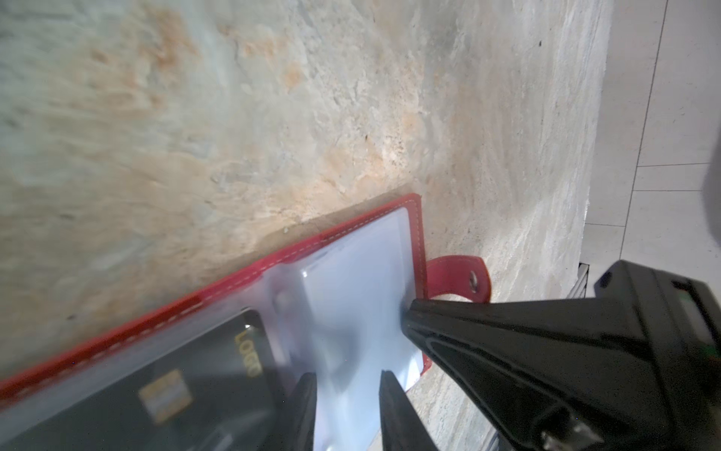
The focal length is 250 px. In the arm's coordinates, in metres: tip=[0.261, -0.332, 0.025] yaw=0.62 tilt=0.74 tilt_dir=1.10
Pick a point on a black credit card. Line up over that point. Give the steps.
Black credit card: pixel (203, 382)
Where the gripper would land: (333, 373)
Error right in the image ≈ -0.044 m
Error up in the image ≈ 0.016 m, ignoring height (the point only appears below the landing spot because of the viewpoint)
Image right, in the arm's axes = (cos(yaw), sin(yaw)) = (cos(0.62), sin(0.62)) = (0.814, 0.581)
Image up, in the arm's axes = (-sin(yaw), cos(yaw)) = (-0.581, 0.814)
Move = error right × image right + error up × image up = -0.044 × (0.814, 0.581) + 0.016 × (-0.581, 0.814) = (-0.045, -0.013) m
Target = tip + move = (0.261, -0.332) + (-0.045, -0.013) = (0.216, -0.345) m
Length of the move = √((-0.045)² + (-0.013)²) = 0.047 m
Lined up before moving (within 0.02 m)? 0.047 ≥ 0.02, so no
